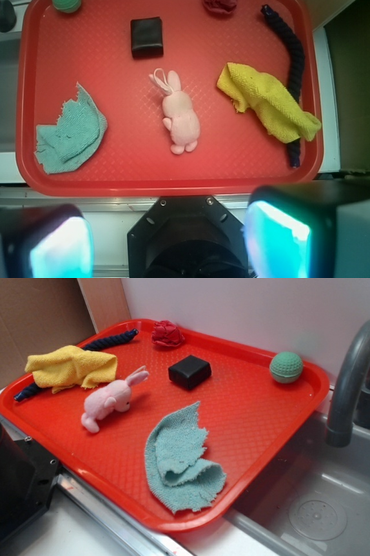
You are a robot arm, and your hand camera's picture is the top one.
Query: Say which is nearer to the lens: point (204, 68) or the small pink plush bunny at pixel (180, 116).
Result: the small pink plush bunny at pixel (180, 116)
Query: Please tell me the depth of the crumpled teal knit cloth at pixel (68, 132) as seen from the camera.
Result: 26 cm
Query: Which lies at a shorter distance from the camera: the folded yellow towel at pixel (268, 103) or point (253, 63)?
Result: the folded yellow towel at pixel (268, 103)
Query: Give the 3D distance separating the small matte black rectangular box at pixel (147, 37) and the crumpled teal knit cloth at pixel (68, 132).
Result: 16 cm
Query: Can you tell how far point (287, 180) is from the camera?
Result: 28 cm
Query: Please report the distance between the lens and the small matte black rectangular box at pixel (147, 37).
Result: 27 cm
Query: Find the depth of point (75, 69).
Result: 28 cm
